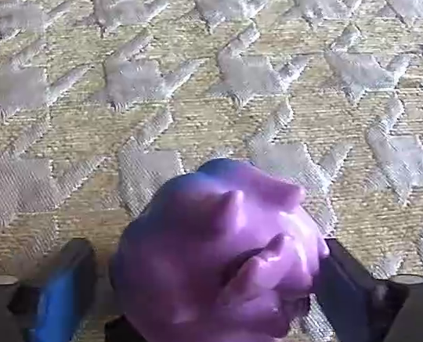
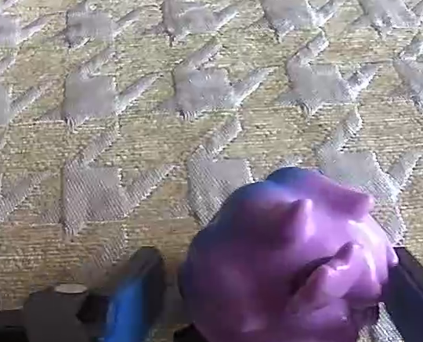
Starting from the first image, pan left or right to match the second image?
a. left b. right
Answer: a
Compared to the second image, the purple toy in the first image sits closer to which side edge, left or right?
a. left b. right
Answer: a
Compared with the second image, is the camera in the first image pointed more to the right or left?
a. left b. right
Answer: b
